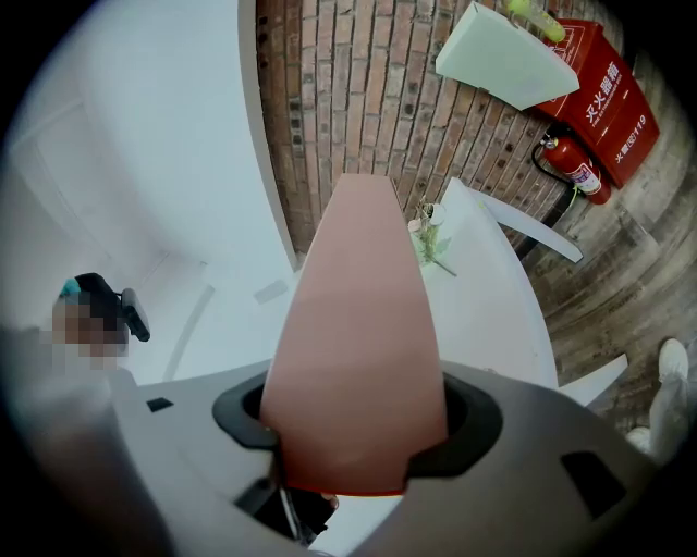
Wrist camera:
How far from the camera would you say the folder at (354, 359) is?
=> 7.2 centimeters.
How far from the camera would you say pixel (357, 399) is?
=> 6.1 centimeters.
How far from the camera would you say the small plant at (429, 245) is?
=> 47.9 centimeters.
How far from the camera would you say pixel (305, 171) is?
=> 65.9 centimeters.
How far from the camera would you say pixel (279, 199) is?
=> 73.1 centimeters.
How far from the camera would you say pixel (247, 276) is?
=> 115.1 centimeters.
Estimate depth: pixel (288, 381).
=> 6.4 centimeters.
